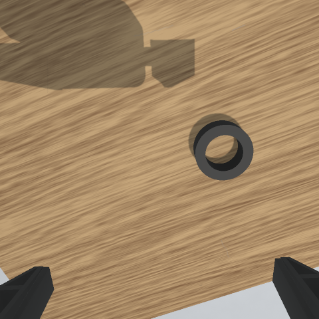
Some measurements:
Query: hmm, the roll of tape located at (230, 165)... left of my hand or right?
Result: right
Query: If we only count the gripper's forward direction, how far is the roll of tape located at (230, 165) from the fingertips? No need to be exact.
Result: ~6 in
